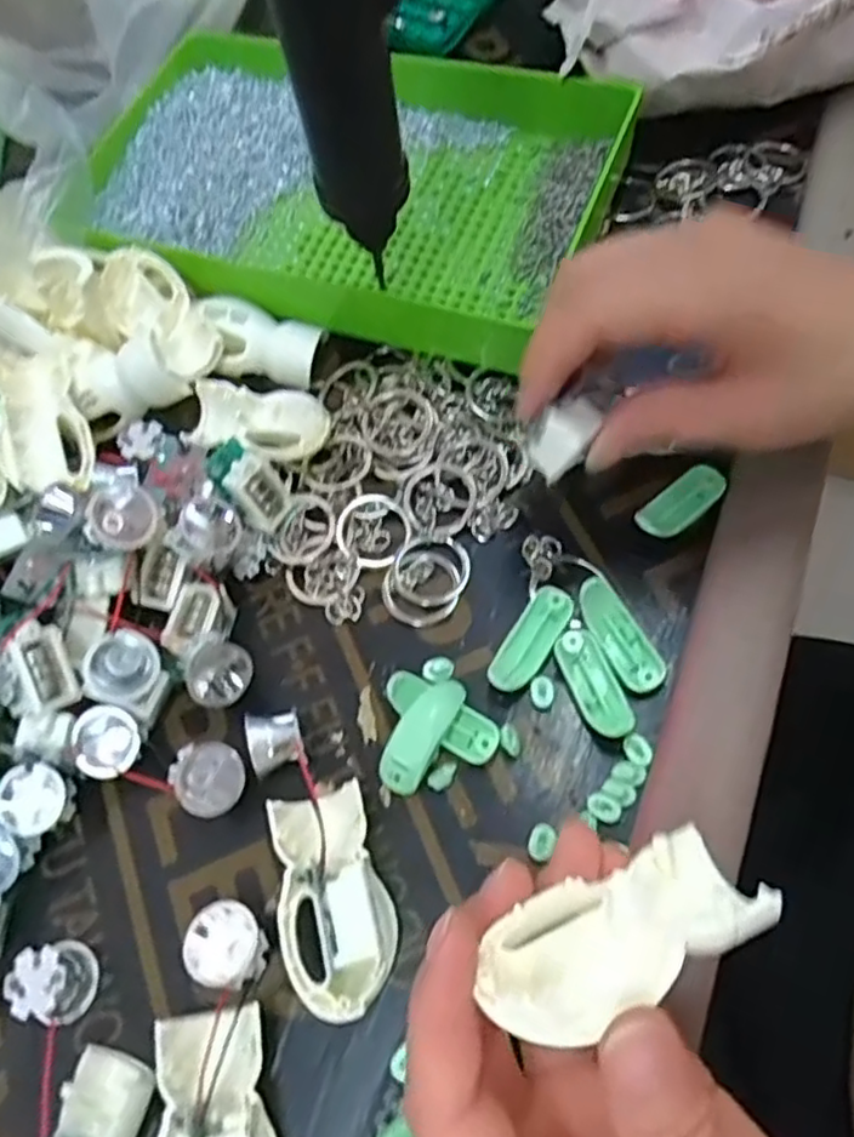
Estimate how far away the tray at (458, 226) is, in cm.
36.4
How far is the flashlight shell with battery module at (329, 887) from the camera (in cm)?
24.8
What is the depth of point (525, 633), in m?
0.277
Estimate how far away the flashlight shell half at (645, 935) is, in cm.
17.7
